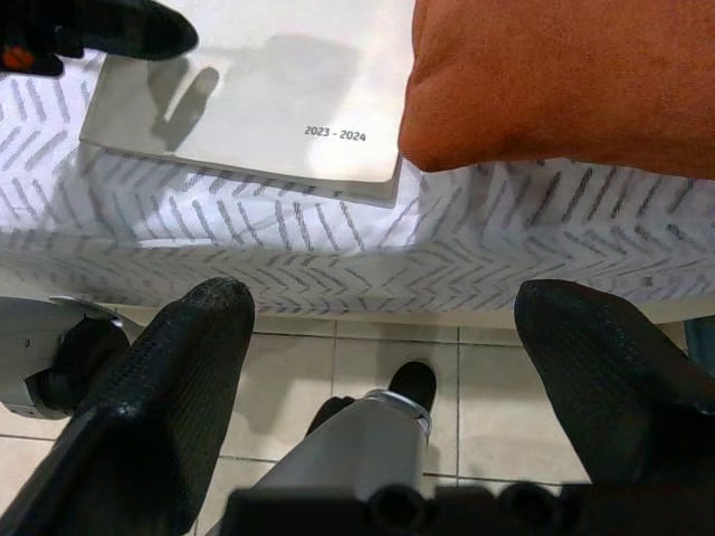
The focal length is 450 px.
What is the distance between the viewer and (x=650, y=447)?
62 mm

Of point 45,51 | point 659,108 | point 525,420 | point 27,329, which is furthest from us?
point 525,420

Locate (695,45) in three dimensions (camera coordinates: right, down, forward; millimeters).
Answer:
(111, -73, 148)

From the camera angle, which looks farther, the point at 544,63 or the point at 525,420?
the point at 525,420

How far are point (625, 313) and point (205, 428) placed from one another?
0.07m

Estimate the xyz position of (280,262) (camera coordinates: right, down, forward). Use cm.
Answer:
(-5.2, -0.2, 30.2)

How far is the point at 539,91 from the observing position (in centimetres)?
15.7

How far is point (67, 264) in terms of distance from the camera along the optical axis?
344 mm

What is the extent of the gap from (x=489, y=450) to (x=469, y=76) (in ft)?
1.96

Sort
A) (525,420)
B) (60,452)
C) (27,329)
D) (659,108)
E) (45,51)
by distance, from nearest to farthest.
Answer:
1. (60,452)
2. (659,108)
3. (45,51)
4. (27,329)
5. (525,420)

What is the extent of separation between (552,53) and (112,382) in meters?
0.17

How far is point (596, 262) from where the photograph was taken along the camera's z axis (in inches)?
11.06

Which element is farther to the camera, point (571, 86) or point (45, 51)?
point (45, 51)

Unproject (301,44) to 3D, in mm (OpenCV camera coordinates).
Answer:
(-36, -138, 279)

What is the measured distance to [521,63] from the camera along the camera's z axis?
15.8cm

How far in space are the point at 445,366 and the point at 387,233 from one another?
17.75 inches

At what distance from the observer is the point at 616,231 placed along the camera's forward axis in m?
0.25

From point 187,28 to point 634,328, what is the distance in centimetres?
26.4

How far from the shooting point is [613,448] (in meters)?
0.07

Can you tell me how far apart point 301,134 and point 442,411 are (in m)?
0.51

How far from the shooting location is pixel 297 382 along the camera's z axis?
26.94 inches

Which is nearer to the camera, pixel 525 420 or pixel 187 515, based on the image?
pixel 187 515

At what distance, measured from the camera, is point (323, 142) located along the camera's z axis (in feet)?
0.88
